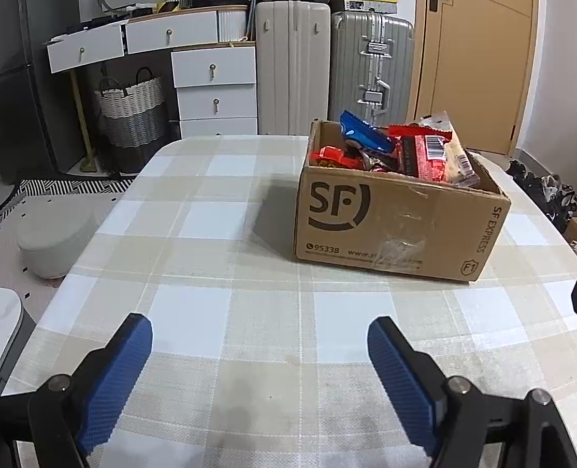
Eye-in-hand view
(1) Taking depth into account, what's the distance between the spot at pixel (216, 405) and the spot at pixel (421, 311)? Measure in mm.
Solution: 193 millimetres
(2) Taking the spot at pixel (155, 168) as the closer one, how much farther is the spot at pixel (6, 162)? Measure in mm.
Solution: 757 millimetres
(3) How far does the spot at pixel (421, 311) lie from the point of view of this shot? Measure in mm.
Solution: 269 millimetres
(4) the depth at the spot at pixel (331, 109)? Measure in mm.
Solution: 1269 millimetres
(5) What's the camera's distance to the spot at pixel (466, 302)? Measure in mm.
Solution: 276 millimetres
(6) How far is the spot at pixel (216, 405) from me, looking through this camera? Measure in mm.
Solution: 194 millimetres
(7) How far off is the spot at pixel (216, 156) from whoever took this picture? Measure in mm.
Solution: 505 millimetres
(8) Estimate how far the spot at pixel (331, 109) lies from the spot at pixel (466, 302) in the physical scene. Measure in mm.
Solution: 1155 millimetres
